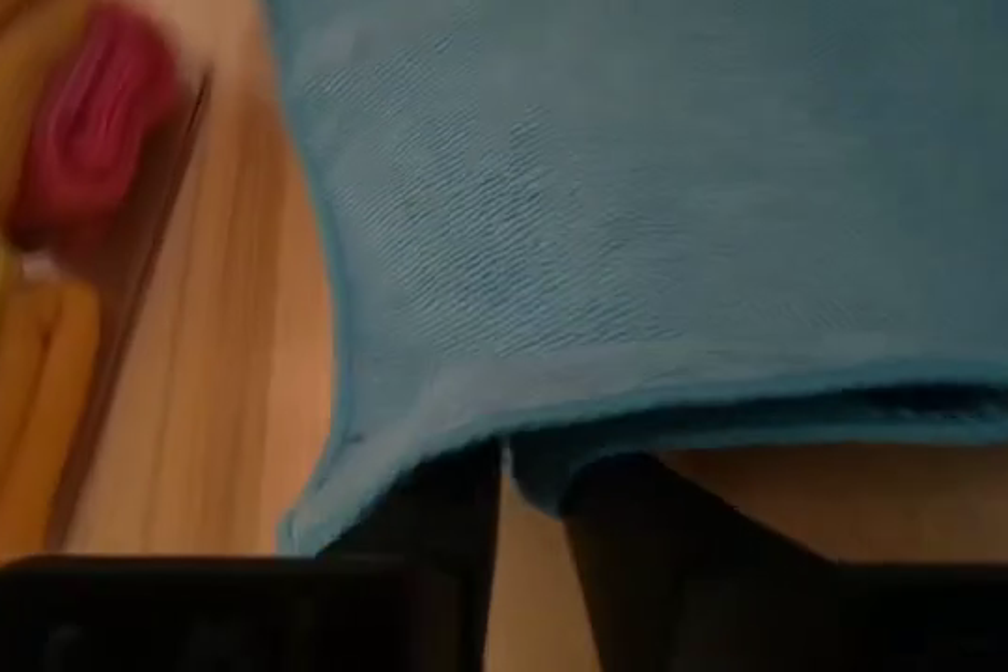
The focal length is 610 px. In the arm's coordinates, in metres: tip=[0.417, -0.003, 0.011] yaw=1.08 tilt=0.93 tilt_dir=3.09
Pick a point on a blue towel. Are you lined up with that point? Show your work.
Blue towel: pixel (697, 213)
Going straight down, the gripper lands at: (560, 458)
Error right in the image ≈ 0.034 m
Error up in the image ≈ 0.042 m
Image right, in the arm's axes = (cos(yaw), sin(yaw)) = (cos(1.08), sin(1.08)) = (0.471, 0.882)
Image up, in the arm's axes = (-sin(yaw), cos(yaw)) = (-0.882, 0.471)
Move = error right · image right + error up · image up = 0.034 · (0.471, 0.882) + 0.042 · (-0.882, 0.471) = (-0.021, 0.050) m
New position = tip + move = (0.417, -0.003) + (-0.021, 0.050) = (0.396, 0.047) m
Distance to move = √((-0.021)² + 0.050²) = 0.054 m
Lined up (within 0.02 m)? 0.054 ≥ 0.02, so no
